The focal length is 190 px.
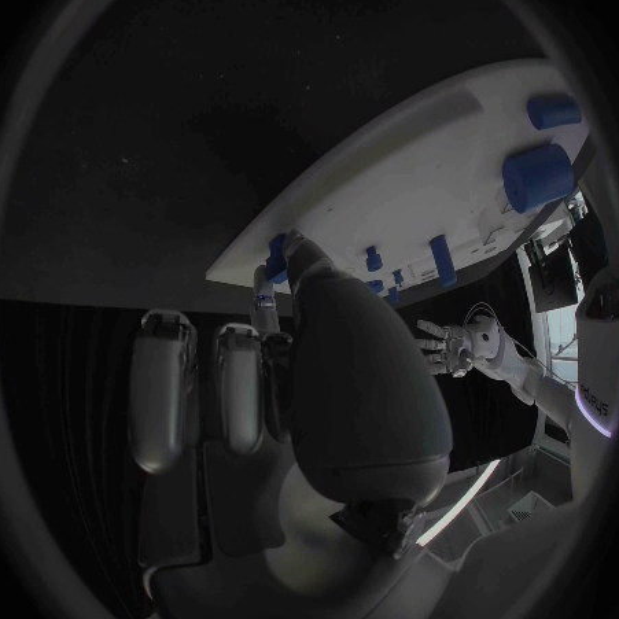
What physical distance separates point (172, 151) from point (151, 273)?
0.122 m

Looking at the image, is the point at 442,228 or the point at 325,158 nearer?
the point at 325,158

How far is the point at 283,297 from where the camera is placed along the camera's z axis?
0.294m

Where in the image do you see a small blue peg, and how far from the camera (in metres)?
(275,261), 0.130 metres

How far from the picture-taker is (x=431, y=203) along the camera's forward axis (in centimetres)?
10.2

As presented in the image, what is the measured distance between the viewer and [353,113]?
0.219 feet

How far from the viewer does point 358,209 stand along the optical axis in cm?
10.0

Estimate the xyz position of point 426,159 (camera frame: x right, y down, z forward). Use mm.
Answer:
(58, -58, 69)

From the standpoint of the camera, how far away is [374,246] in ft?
0.476

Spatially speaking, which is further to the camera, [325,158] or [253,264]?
[253,264]

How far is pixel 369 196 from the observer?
0.091m

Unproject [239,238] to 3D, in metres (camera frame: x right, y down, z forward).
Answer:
(-0.052, -0.043, 0.128)

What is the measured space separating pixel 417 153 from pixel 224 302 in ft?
0.872

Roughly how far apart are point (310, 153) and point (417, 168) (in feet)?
0.183

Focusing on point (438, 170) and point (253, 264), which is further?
point (253, 264)

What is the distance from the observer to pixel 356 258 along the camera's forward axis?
0.534 ft

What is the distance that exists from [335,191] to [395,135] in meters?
0.037

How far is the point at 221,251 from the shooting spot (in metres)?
0.144
